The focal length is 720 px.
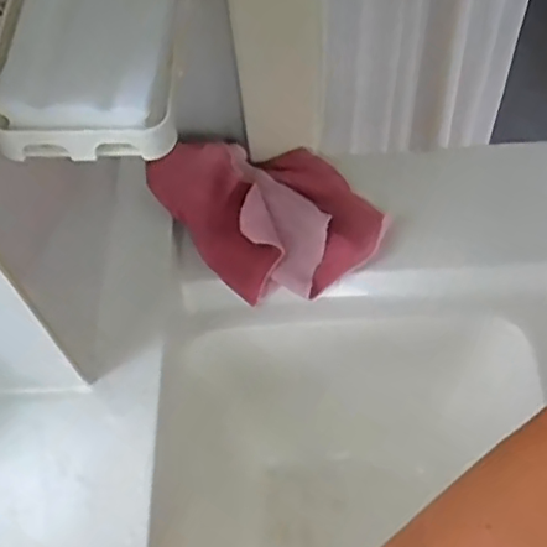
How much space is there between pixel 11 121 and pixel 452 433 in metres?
0.45

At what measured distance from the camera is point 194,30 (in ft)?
1.64

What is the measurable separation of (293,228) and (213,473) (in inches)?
9.29

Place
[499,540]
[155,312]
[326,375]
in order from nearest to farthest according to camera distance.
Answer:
[499,540] → [155,312] → [326,375]

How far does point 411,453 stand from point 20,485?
1.105 feet

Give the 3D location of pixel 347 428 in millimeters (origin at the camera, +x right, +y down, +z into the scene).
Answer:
(66, 140, 645)

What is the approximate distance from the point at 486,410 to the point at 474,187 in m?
0.19

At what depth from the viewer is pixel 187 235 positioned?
569 mm

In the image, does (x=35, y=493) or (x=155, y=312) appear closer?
(x=35, y=493)

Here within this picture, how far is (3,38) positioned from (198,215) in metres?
0.23

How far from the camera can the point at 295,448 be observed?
662 mm

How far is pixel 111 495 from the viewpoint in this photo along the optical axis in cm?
45.9

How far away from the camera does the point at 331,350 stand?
59.2cm

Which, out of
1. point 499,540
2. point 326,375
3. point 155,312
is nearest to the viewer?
point 499,540

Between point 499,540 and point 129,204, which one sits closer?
point 499,540

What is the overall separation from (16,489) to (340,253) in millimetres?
281

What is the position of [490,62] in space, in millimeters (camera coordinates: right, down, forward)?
(264, -257, 865)

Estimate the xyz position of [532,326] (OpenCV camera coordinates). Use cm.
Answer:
(19.8, 4.0, 54.1)

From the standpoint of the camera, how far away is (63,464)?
473mm

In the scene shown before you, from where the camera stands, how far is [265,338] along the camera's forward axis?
57.5 centimetres

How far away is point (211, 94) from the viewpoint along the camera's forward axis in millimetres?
540

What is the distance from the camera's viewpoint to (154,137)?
13.06 inches

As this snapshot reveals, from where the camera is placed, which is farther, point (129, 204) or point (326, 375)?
point (326, 375)
